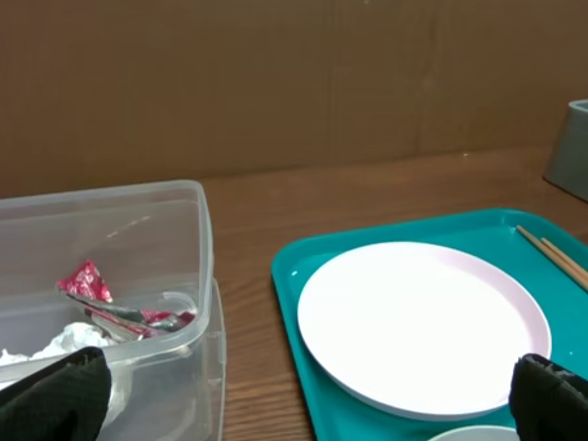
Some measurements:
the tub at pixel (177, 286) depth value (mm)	379
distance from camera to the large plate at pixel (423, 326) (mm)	329
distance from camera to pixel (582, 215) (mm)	480
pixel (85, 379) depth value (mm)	88
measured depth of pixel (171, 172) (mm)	599
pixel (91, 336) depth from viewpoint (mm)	287
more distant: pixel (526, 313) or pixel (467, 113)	pixel (467, 113)
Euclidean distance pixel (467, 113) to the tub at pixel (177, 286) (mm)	502
